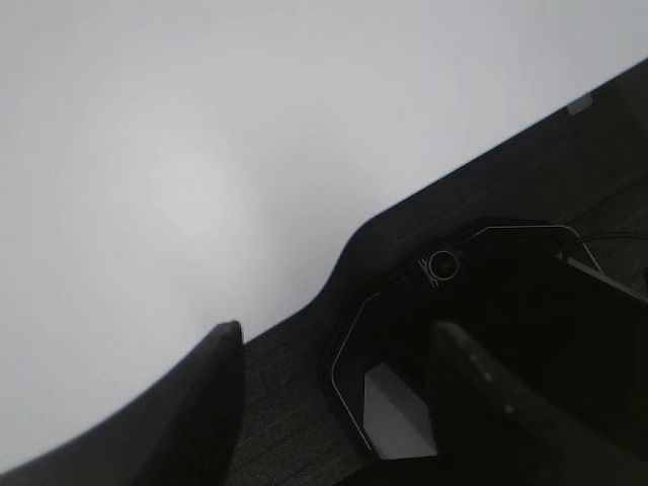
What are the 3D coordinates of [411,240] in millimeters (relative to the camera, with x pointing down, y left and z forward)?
(31, -180, 1026)

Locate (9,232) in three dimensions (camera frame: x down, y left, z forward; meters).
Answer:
(0.004, 0.169, 0.270)

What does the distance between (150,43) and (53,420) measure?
0.211 metres

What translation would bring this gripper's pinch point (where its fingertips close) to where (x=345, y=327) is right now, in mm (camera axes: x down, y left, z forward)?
(163, -39, 828)

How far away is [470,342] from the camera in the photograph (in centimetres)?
10.4

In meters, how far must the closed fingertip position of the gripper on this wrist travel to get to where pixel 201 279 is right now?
0.167

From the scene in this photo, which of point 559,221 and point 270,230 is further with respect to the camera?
point 559,221

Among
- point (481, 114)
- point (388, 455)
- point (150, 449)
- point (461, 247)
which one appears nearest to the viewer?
point (150, 449)

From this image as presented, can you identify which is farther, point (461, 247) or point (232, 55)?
point (461, 247)

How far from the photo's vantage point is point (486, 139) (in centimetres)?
29.2

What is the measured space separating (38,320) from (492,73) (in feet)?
0.946

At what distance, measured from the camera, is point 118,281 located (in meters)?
0.270

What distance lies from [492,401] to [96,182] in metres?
0.252

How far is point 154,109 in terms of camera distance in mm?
282

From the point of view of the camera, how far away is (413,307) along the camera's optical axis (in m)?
0.931

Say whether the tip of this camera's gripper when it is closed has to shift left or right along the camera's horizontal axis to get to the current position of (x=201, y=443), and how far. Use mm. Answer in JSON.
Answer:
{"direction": "left", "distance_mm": 24}

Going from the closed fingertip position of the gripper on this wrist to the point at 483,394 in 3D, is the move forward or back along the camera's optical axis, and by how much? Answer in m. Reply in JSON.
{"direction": "back", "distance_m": 0.035}

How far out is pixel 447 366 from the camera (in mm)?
103

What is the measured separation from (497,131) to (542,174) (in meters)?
0.849

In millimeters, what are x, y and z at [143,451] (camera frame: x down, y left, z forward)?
(31, 25, 69)

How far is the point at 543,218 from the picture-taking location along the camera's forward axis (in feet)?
3.444

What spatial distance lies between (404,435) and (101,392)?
52.6cm

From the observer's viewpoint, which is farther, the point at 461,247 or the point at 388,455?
the point at 461,247

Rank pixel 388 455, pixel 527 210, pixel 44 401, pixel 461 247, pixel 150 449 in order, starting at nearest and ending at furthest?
1. pixel 150 449
2. pixel 44 401
3. pixel 388 455
4. pixel 461 247
5. pixel 527 210

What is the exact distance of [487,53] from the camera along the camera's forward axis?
0.298 meters

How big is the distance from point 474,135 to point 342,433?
0.826 metres

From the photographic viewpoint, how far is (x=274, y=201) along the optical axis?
28.0cm
